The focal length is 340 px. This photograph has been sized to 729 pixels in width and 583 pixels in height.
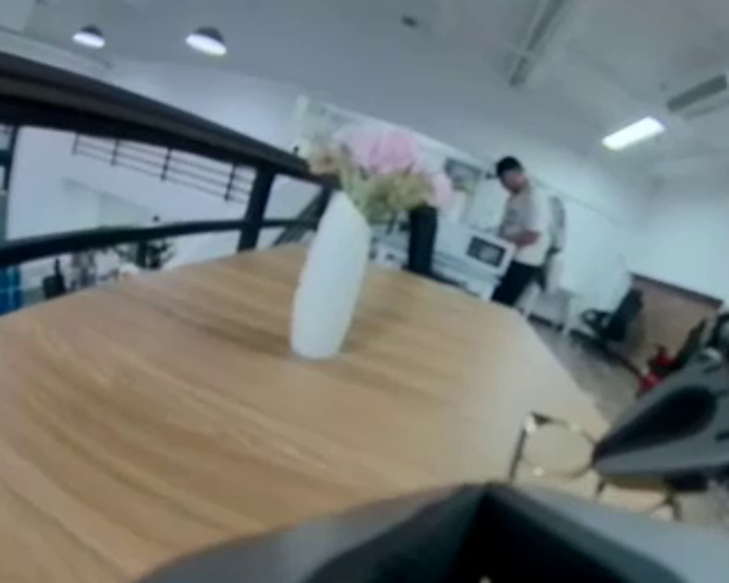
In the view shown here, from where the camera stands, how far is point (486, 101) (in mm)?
4503

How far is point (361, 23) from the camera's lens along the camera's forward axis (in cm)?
440.0

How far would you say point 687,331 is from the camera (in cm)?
269.2

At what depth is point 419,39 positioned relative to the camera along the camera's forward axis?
14.408ft

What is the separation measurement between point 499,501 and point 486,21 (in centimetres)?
474.3

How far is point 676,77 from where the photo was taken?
7.134 feet

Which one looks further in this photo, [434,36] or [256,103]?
[256,103]

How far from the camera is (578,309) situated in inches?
183.98

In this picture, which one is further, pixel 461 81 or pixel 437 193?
pixel 461 81

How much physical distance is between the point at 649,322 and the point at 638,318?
0.918 feet

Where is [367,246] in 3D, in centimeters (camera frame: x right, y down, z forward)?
(0.3, -5.5, 42.4)

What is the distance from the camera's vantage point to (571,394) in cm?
51.4

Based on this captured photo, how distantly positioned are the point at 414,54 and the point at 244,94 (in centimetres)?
256.1

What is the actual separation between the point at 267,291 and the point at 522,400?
466mm

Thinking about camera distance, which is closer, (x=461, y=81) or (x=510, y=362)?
(x=510, y=362)

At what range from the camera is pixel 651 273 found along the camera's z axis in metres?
3.682

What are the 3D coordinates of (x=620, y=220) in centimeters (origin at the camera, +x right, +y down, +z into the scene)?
(405.1, -128.4, 436.4)

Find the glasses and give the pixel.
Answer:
[544,445]
